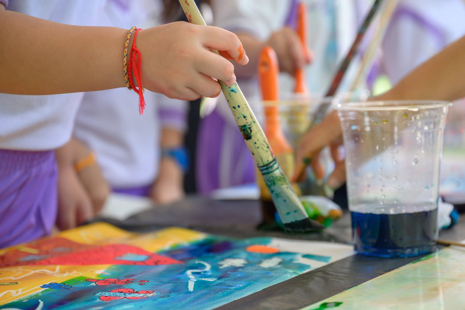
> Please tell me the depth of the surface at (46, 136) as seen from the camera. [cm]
57.9 cm
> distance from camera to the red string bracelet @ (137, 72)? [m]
0.458 m
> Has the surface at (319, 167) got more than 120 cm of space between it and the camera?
no
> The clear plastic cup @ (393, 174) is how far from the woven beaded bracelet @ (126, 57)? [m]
0.219 m
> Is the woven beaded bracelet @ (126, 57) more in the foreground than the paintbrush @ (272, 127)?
yes
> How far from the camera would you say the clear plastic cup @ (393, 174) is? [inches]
19.8 in
